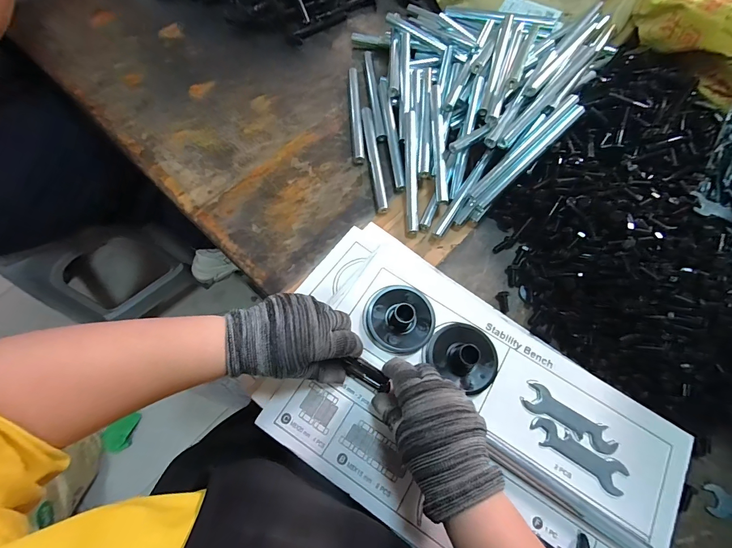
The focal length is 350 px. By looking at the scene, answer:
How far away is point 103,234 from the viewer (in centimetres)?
79.5

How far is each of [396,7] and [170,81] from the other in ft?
1.397

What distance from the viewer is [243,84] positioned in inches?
21.92

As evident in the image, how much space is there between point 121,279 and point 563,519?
52.78 inches

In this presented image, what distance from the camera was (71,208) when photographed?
694 mm

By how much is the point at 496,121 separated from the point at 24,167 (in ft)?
2.476

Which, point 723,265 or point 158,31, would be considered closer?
point 723,265

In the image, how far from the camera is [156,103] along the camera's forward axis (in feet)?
1.755

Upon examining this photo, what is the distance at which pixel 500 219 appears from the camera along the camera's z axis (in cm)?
46.5

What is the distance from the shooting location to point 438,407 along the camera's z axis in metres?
0.267

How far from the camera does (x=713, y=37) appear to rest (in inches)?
16.47

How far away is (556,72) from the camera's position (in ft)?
1.478

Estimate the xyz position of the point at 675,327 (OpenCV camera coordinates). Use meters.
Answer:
(0.329, 0.057, 0.368)

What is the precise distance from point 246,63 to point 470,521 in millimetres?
676

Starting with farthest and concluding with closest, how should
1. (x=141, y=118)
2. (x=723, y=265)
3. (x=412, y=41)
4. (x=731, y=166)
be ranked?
(x=412, y=41)
(x=141, y=118)
(x=731, y=166)
(x=723, y=265)

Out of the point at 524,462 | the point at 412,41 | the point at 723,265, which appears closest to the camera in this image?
the point at 524,462

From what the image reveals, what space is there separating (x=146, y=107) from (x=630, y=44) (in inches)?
29.37

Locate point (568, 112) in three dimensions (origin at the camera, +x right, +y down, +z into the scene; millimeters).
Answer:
(253, -202, 434)

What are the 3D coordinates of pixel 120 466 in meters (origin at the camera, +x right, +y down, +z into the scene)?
(-0.682, 0.536, 0.963)

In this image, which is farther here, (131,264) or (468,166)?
(131,264)

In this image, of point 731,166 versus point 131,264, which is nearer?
point 731,166

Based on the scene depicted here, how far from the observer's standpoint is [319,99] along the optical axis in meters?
0.547

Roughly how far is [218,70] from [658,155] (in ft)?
2.109
